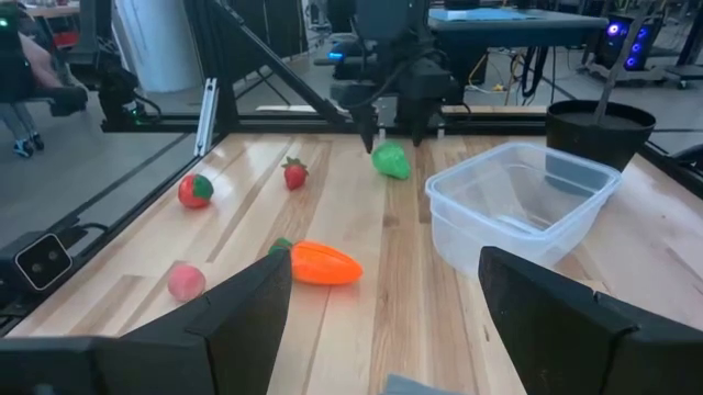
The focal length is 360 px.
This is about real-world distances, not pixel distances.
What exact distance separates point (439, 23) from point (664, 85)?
3895 mm

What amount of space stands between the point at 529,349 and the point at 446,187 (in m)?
0.282

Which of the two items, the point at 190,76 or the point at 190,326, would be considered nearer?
the point at 190,326

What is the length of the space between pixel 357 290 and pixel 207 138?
44.3 cm

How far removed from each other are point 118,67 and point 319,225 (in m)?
0.580

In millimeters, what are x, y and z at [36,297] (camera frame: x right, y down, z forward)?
(-298, 93, 336)

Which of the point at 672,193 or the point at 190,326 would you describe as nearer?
the point at 190,326

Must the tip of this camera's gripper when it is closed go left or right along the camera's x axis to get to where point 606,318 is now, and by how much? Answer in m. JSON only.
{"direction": "right", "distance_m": 0.034}

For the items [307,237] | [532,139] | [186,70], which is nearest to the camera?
[307,237]

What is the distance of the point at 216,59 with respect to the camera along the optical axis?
64.0 centimetres

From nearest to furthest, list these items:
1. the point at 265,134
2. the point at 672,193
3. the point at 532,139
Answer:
the point at 672,193
the point at 532,139
the point at 265,134

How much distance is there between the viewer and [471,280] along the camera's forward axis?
346 mm

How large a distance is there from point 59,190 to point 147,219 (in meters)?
2.618

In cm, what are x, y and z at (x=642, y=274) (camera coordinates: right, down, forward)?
(28.1, 7.4, 34.5)

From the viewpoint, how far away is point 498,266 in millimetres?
94

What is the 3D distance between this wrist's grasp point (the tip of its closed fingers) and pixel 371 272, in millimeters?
258

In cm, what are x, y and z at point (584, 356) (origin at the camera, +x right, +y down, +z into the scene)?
(4.2, 2.9, 6.5)

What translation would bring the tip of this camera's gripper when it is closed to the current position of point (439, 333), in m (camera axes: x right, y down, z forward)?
(0.062, 0.092, 0.187)

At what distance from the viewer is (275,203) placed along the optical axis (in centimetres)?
48.1

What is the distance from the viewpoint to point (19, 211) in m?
2.217

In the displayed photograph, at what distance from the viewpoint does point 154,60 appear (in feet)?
11.893

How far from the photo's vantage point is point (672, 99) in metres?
3.185

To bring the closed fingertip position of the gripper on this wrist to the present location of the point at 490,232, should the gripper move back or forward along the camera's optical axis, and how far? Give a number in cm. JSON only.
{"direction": "forward", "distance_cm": 17.9}

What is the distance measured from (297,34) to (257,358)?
474.8 centimetres

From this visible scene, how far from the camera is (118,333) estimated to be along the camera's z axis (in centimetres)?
30.7

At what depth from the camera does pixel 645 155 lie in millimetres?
557
